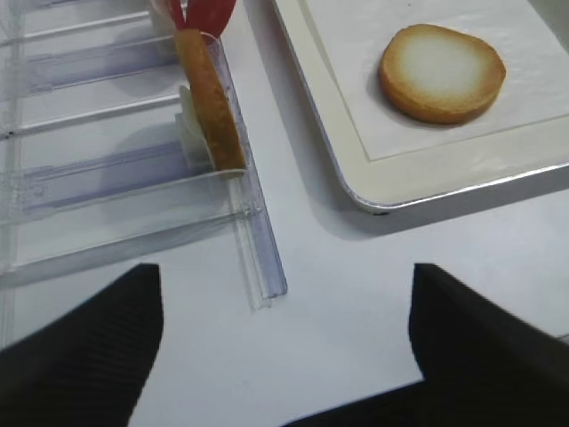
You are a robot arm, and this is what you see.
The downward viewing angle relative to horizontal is 64 degrees.
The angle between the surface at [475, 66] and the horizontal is 1 degree.
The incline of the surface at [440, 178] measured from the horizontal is 1 degree.
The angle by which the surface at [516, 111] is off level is 1 degree.
